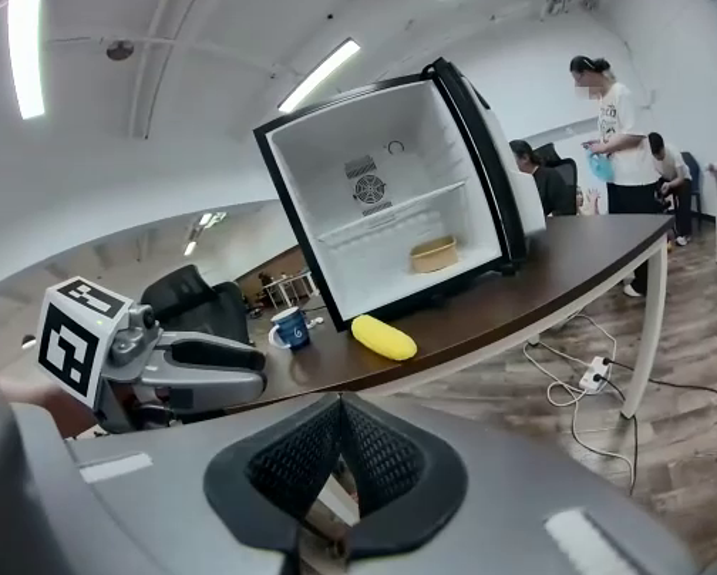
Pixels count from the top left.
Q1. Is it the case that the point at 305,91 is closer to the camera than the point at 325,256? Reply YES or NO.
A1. NO.

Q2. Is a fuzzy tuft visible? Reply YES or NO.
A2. NO.

